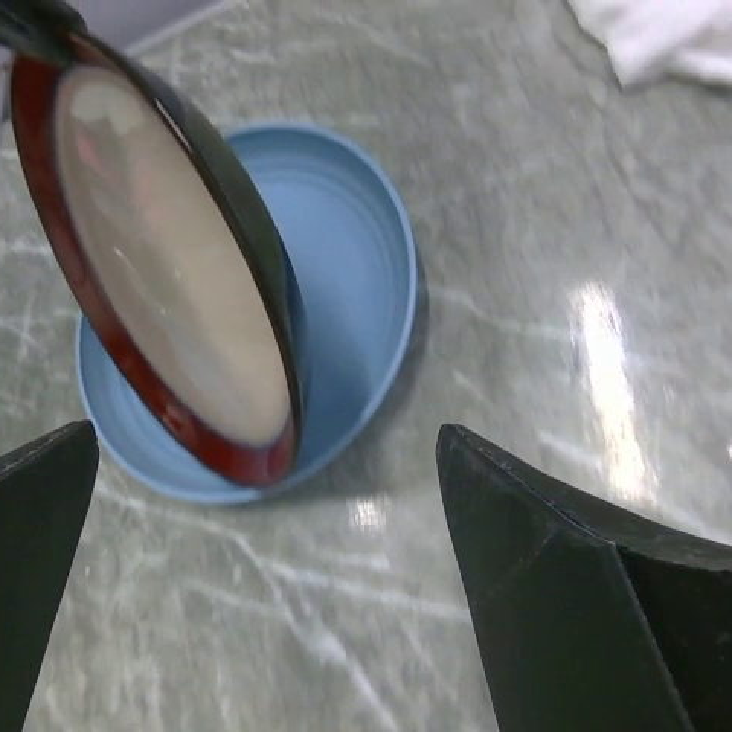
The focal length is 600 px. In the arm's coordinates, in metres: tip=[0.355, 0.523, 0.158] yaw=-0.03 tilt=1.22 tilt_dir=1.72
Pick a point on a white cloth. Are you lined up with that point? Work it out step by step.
White cloth: pixel (705, 41)
Spot straight below the gripper: (411, 487)
Gap right in the picture ≈ 0.138 m
Gap up in the picture ≈ 0.169 m
Picture right, in the arm's axes = (cos(yaw), sin(yaw)) = (cos(-0.03), sin(-0.03)) = (1.000, -0.030)
Picture up, in the arm's axes = (-sin(yaw), cos(yaw)) = (0.030, 1.000)
Move = gap right · picture right + gap up · picture up = 0.138 · (1.000, -0.030) + 0.169 · (0.030, 1.000) = (0.143, 0.165) m
Target = tip + move = (0.355, 0.523) + (0.143, 0.165) = (0.498, 0.688) m
Length of the move = √(0.143² + 0.165²) = 0.218 m
Lined up (within 0.02 m)? 0.218 ≥ 0.02, so no
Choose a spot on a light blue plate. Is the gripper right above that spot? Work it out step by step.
Light blue plate: pixel (336, 206)
Spot straight below the gripper: (411, 487)
Gap right in the picture ≈ -0.028 m
Gap up in the picture ≈ 0.145 m
Picture right, in the arm's axes = (cos(yaw), sin(yaw)) = (cos(-0.03), sin(-0.03)) = (1.000, -0.030)
Picture up, in the arm's axes = (-sin(yaw), cos(yaw)) = (0.030, 1.000)
Move = gap right · picture right + gap up · picture up = -0.028 · (1.000, -0.030) + 0.145 · (0.030, 1.000) = (-0.024, 0.146) m
Target = tip + move = (0.355, 0.523) + (-0.024, 0.146) = (0.331, 0.669) m
Length of the move = √((-0.024)² + 0.146²) = 0.148 m
Lined up (within 0.02 m)? 0.148 ≥ 0.02, so no
